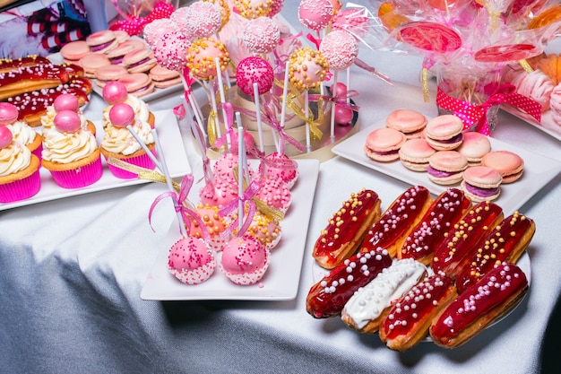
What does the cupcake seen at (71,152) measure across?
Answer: 7.2 centimeters
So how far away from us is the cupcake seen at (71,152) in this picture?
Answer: 113.9 centimeters
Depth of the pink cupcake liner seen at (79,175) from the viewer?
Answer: 114.4 centimeters
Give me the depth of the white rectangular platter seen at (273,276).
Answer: 99.1 centimeters
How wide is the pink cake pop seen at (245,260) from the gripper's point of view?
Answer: 5.0 centimeters
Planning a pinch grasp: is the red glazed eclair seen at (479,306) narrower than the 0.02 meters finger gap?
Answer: no
